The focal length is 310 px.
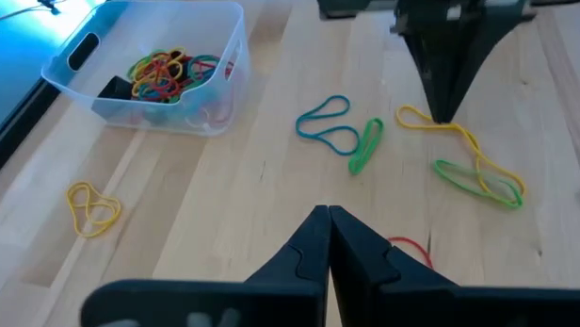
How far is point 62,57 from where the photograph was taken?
337mm

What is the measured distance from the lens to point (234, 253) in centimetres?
27.7

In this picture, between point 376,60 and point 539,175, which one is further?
point 376,60

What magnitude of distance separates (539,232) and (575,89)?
0.188 metres

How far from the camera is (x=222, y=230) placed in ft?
0.951

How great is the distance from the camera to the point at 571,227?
0.258 metres

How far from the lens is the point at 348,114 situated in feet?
1.142

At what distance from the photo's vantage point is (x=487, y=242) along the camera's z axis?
0.848 feet

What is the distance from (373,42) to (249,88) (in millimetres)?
177

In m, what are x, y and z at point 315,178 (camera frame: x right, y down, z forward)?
(0.026, 0.015, 0.309)

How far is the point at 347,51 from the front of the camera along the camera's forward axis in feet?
1.327

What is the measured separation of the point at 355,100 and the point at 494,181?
16.5 centimetres

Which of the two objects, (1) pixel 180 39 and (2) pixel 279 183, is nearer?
(2) pixel 279 183

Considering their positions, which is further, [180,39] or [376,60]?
[180,39]

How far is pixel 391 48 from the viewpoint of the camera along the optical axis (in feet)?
1.309

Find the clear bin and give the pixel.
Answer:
[148, 71]

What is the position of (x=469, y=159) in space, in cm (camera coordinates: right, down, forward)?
(17.9, -0.4, 30.2)

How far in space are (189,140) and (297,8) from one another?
27.0cm
